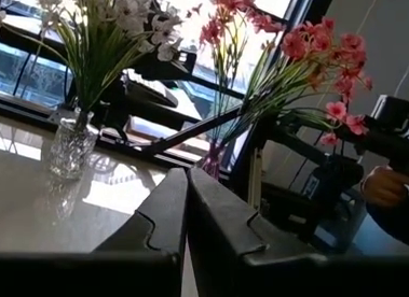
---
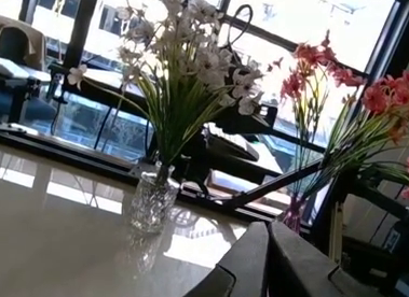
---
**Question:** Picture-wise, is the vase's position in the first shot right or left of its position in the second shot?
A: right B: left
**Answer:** B: left

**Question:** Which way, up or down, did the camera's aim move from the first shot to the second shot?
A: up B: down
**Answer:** A: up

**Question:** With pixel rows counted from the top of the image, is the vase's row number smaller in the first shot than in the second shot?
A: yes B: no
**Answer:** A: yes

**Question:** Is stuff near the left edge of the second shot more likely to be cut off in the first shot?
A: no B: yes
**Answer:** B: yes

